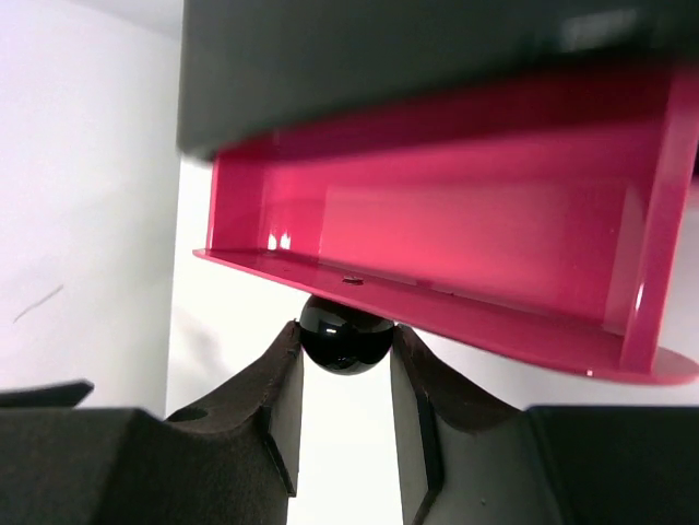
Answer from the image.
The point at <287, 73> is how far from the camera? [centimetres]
Depth: 11.7cm.
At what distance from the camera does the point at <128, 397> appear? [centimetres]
I'd estimate 73.0cm.
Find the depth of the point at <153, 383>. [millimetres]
Its depth is about 754mm.
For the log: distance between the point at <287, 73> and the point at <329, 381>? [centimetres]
approx 30.2cm
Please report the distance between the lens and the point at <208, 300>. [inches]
Close to 22.3in.
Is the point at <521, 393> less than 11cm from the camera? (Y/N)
N
